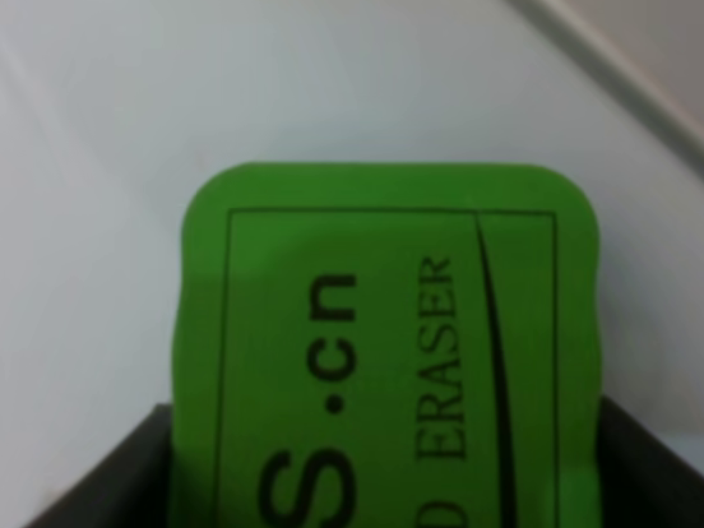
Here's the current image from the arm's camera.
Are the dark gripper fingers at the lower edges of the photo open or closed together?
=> Open, spread apart
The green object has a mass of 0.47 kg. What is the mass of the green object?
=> The green object has a mass of 0.47 kg.
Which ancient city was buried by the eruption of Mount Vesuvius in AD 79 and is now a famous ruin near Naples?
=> Pompeii
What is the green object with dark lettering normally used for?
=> It is normally used for wiping marks off a board.
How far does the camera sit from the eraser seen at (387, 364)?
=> 0.091 meters
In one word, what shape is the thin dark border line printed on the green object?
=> Rectangle
